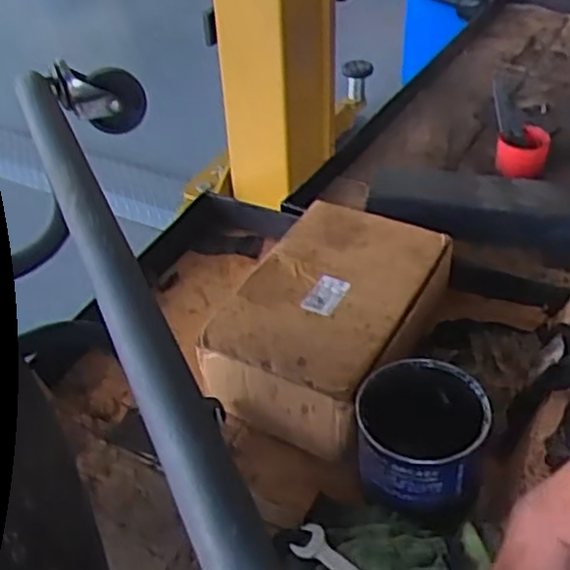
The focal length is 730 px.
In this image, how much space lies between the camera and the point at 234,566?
172 mm

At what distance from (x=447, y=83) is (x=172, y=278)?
59.5 centimetres

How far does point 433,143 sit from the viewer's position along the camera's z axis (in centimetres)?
101.9

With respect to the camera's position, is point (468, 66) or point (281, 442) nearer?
point (281, 442)

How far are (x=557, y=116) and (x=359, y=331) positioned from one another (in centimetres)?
59.9

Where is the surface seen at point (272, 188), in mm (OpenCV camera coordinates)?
(-38, -297, 2241)

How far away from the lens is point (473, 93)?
1135mm

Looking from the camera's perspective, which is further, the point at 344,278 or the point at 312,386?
the point at 344,278

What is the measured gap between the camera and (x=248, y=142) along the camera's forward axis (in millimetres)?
2141

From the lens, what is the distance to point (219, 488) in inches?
7.26

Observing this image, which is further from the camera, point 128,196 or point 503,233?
point 128,196

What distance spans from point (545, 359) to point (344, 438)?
196 mm

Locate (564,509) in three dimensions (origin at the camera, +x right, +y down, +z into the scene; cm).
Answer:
(7.2, 5.8, 18.7)

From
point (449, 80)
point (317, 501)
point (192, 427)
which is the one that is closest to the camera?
point (192, 427)

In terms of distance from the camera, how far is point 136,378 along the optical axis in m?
0.220

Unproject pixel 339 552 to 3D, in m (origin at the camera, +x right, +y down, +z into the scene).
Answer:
(0.040, 0.199, 0.545)

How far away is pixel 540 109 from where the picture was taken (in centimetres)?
108.2

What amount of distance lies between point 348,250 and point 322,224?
0.044 m

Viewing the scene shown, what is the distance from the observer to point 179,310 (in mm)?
790

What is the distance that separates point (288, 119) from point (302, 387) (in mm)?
1636

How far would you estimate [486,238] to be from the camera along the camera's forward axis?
33.49 inches

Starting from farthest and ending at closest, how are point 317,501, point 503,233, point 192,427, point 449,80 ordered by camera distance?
1. point 449,80
2. point 503,233
3. point 317,501
4. point 192,427

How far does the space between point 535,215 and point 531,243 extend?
0.111 ft
